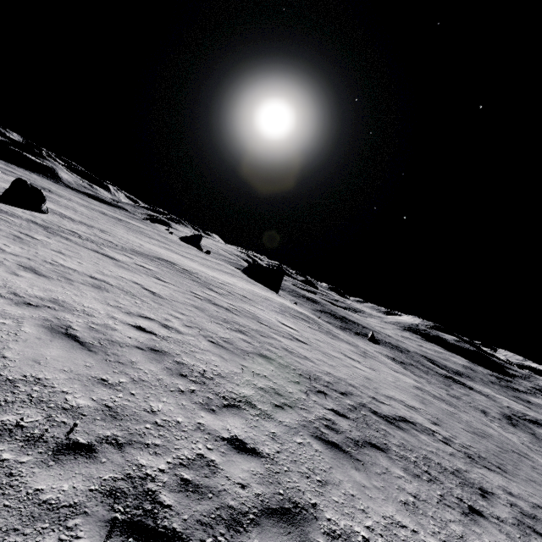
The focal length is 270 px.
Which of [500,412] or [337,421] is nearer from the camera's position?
[337,421]

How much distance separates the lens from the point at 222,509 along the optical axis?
319 cm

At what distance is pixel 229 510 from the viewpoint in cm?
322

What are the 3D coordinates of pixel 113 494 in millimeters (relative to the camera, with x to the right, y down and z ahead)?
(-1626, 2318, 2805)

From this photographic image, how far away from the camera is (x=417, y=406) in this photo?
1312 centimetres

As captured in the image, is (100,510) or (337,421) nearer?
(100,510)

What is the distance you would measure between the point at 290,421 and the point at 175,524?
347cm

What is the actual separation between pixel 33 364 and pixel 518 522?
10.7m

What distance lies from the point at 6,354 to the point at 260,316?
43.5 feet

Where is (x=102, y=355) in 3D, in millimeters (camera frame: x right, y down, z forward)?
(-3173, 1583, 5090)

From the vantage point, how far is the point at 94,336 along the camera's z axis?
18.4ft

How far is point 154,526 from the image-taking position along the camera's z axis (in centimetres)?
269

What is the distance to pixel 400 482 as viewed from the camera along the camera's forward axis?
5.61 meters

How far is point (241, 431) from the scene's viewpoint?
477cm

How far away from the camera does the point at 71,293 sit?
7.35m

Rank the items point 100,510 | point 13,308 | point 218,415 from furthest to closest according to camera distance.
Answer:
point 13,308, point 218,415, point 100,510

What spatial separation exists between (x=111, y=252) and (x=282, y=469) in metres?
16.4

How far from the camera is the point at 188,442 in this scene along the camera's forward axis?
396cm

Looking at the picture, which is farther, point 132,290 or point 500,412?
point 500,412

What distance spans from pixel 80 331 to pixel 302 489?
5074 mm

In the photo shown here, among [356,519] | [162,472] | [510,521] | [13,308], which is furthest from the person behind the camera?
[510,521]

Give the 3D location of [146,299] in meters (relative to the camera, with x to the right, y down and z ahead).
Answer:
(-4.54, 1.04, 9.91)

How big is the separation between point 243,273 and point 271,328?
57.3m
